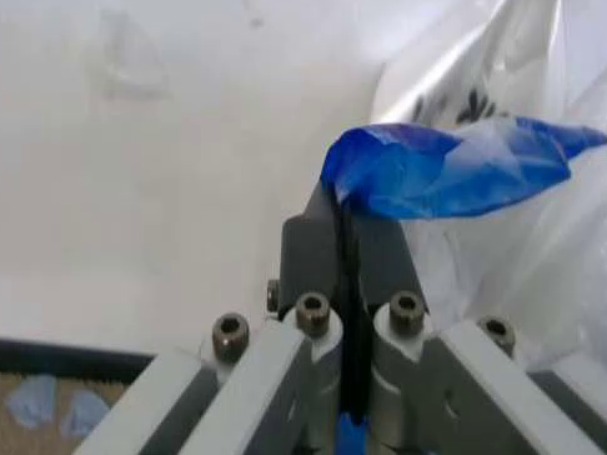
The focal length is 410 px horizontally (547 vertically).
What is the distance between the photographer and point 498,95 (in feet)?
1.377

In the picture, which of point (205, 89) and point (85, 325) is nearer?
point (205, 89)

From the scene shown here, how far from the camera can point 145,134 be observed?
0.405m

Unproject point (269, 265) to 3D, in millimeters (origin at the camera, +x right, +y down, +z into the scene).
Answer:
(-44, 36, 525)

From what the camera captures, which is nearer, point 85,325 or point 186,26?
point 186,26

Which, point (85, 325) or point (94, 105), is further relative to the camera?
point (85, 325)

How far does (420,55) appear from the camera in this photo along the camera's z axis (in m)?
0.381

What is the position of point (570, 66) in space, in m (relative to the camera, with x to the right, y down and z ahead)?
(0.290, -0.131, 0.437)

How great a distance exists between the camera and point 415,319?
0.290 ft

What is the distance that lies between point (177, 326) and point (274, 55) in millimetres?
324

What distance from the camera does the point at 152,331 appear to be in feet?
1.840

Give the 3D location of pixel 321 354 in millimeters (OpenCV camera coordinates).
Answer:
(4, 20, 86)

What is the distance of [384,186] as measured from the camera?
0.122m

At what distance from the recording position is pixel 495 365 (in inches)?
2.79

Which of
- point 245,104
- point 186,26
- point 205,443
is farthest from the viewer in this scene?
point 245,104

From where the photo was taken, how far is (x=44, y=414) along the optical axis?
54.1 centimetres

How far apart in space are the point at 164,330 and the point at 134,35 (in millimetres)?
318

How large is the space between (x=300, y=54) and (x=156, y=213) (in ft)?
0.693

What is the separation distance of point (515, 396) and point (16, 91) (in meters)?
0.436

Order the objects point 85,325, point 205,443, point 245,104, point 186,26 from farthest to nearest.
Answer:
point 85,325 → point 245,104 → point 186,26 → point 205,443

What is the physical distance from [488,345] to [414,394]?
1.9 centimetres

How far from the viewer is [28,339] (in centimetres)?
53.3

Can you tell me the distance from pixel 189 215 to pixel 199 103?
0.365 feet
